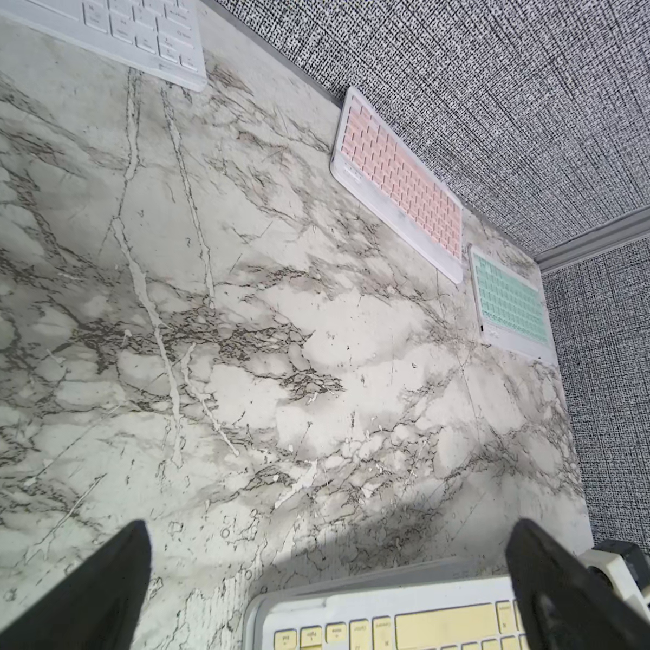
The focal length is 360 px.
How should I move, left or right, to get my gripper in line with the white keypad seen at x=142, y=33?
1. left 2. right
1. left
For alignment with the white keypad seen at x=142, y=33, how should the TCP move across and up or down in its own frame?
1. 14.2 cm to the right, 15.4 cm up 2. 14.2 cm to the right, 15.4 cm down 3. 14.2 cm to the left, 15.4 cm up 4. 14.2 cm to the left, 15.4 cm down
3. 14.2 cm to the left, 15.4 cm up
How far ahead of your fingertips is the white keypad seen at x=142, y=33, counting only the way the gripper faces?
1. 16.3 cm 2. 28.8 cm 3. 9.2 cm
2. 28.8 cm
